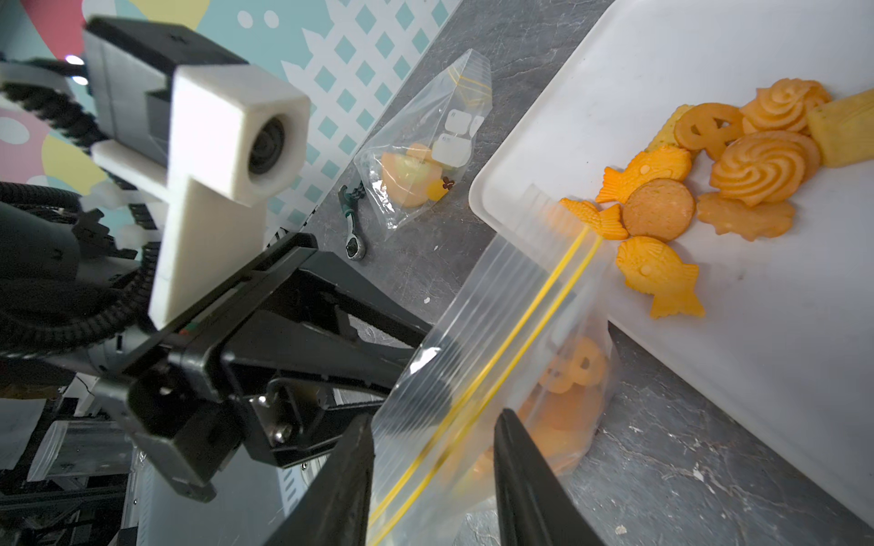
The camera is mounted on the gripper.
Is the target, the ziploc bag at pixel <411, 162>, left or right of where the fingers are?
1. right 2. left
2
How far does the arm still need to advance before the fingertips are even with the ziploc bag at pixel <411, 162>?
1. 135 mm 2. 281 mm
2
What vertical offset, in the gripper frame, lies between the ziploc bag at pixel <411, 162> and the gripper's approach axis?
1. 32 mm down 2. 32 mm up
2
